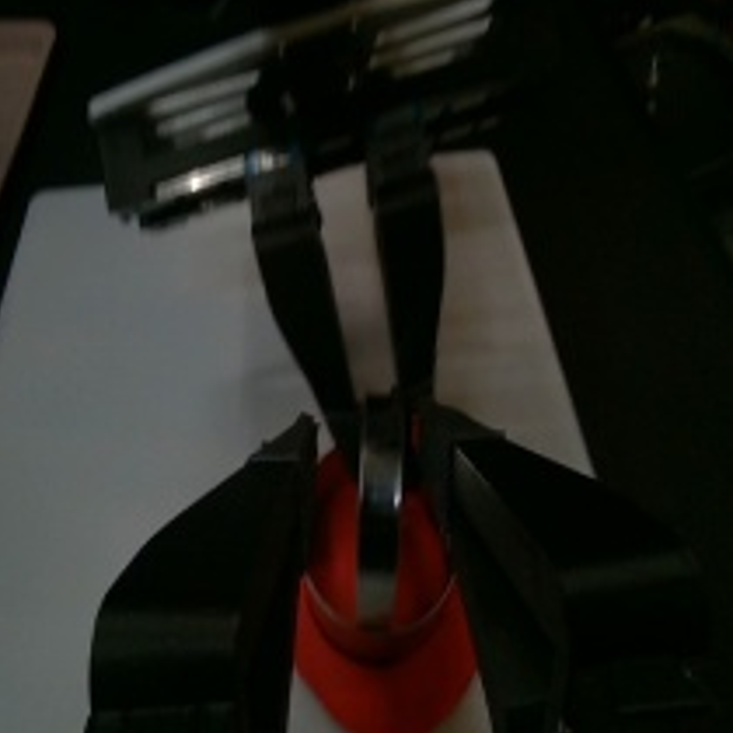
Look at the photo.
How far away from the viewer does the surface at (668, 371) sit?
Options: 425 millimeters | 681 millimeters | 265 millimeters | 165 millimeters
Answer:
265 millimeters
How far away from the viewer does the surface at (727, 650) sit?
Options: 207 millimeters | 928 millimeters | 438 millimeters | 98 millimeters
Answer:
207 millimeters
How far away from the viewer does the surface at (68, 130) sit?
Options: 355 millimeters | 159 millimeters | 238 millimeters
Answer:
355 millimeters
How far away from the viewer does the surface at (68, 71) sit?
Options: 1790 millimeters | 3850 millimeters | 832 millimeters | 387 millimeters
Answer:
387 millimeters
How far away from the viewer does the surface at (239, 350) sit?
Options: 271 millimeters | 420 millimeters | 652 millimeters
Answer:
271 millimeters
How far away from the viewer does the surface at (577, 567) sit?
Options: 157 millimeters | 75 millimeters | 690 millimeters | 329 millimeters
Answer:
75 millimeters
